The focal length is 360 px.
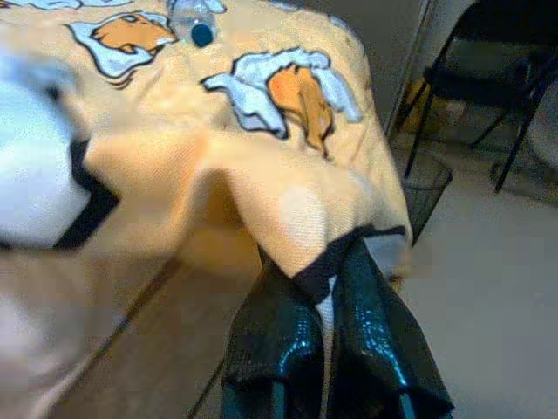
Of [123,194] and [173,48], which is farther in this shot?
[173,48]

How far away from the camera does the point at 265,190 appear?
7.3 centimetres

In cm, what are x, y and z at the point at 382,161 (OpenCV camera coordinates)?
(14.7, -7.2, 52.0)

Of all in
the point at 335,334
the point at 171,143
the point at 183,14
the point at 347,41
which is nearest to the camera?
the point at 335,334

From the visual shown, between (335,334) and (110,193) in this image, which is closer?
(335,334)

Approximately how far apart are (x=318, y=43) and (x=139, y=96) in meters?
0.395

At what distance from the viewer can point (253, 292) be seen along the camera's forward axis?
0.225 feet

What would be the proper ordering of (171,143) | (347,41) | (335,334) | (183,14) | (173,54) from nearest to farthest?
(335,334), (171,143), (173,54), (183,14), (347,41)

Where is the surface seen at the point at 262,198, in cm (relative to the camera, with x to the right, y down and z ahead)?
(-0.4, -0.2, 7.2)

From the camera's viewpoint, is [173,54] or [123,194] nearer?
[123,194]

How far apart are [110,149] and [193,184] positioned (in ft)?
0.088

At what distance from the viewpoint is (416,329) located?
6.4 centimetres

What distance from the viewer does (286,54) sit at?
51.9 cm

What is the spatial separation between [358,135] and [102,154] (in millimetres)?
472

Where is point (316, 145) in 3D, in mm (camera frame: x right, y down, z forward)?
(43, -80, 443)

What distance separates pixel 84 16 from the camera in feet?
1.648

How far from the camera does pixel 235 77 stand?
1.387 ft

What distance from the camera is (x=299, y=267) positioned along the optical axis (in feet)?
0.216

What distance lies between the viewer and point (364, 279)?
0.067 meters

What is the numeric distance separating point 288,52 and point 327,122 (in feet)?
0.420

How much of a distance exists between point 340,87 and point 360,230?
53.8 cm

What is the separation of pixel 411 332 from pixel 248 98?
383 mm

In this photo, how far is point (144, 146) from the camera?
9.2 centimetres
